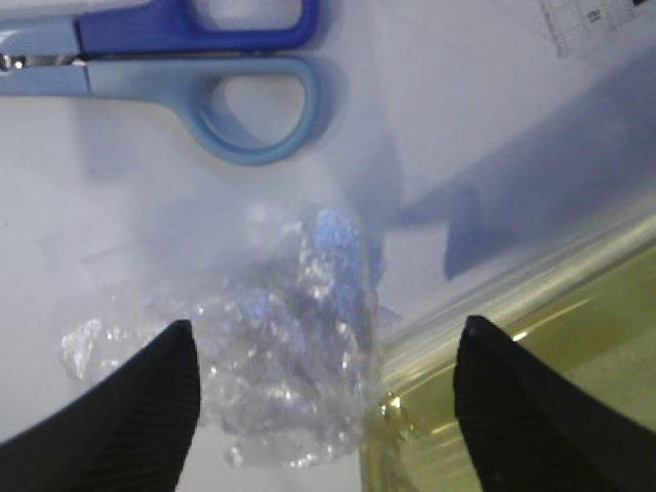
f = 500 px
required lateral move for the bottle located at (605, 354) ... right
required lateral move for the crumpled plastic sheet located at (276, 347) ... left
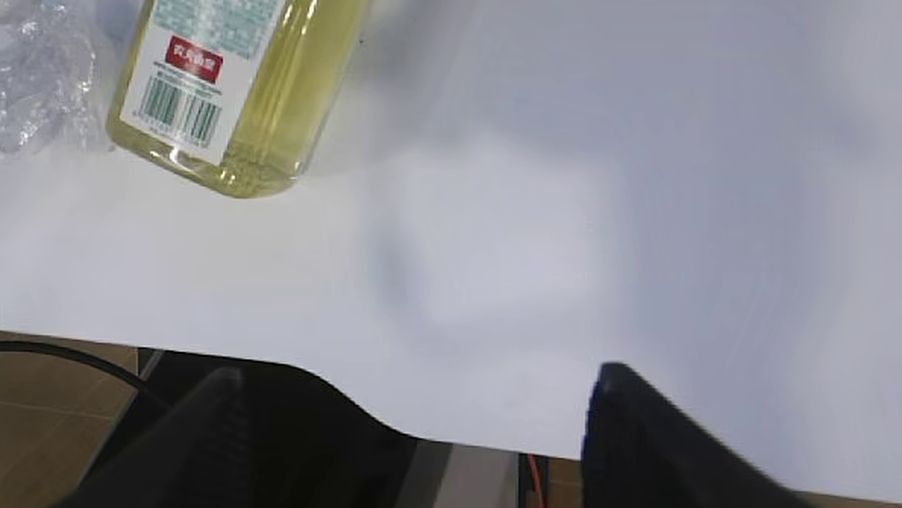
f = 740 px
required lateral move for the bottle located at (258, 31) ... left
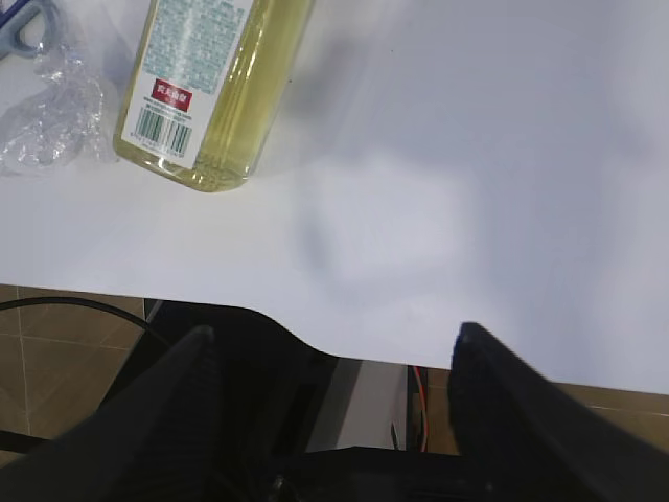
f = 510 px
required lateral move for the bottle located at (214, 73) ... left
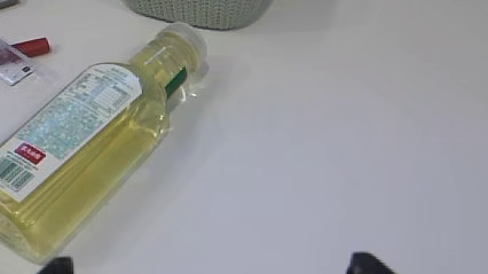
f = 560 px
required lateral move for the yellow bottle located at (79, 145) ... left
